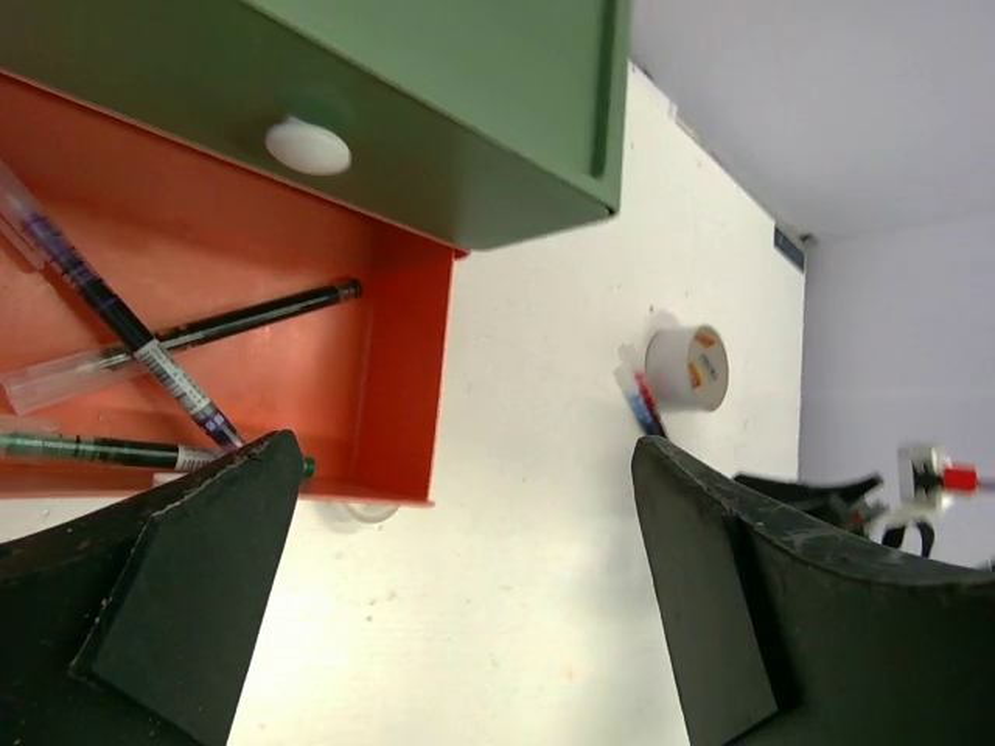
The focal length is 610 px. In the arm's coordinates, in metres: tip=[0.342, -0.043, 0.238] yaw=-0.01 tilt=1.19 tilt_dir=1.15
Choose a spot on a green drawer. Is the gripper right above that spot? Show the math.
Green drawer: pixel (474, 109)
Going straight down, the gripper lands at: (173, 452)
Gap right in the picture ≈ -0.002 m
Gap up in the picture ≈ 0.086 m
Picture right, in the arm's axes = (cos(yaw), sin(yaw)) = (cos(-0.01), sin(-0.01)) = (1.000, -0.010)
Picture up, in the arm's axes = (-sin(yaw), cos(yaw)) = (0.010, 1.000)
Move = gap right * picture right + gap up * picture up = -0.002 * (1.000, -0.010) + 0.086 * (0.010, 1.000) = (-0.001, 0.086) m
New position = tip + move = (0.342, -0.043) + (-0.001, 0.086) = (0.341, 0.043) m
Distance to move = sqrt((-0.001)^2 + 0.086^2) = 0.086 m
Lined up (within 0.02 m)? 0.086 >= 0.02, so no
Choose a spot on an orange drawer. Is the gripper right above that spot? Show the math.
Orange drawer: pixel (192, 233)
Going straight down, the gripper lands at: (173, 452)
Gap right in the picture ≈ -0.024 m (measured in the arm's xy plane; from this camera angle, the point appears right of the landing spot)
Gap up in the picture ≈ 0.086 m
Picture right, in the arm's axes = (cos(yaw), sin(yaw)) = (cos(-0.01), sin(-0.01)) = (1.000, -0.010)
Picture up, in the arm's axes = (-sin(yaw), cos(yaw)) = (0.010, 1.000)
Move = gap right * picture right + gap up * picture up = -0.024 * (1.000, -0.010) + 0.086 * (0.010, 1.000) = (-0.023, 0.086) m
New position = tip + move = (0.342, -0.043) + (-0.023, 0.086) = (0.319, 0.043) m
Distance to move = sqrt((-0.023)^2 + 0.086^2) = 0.089 m
Lined up (within 0.02 m)? 0.089 >= 0.02, so no
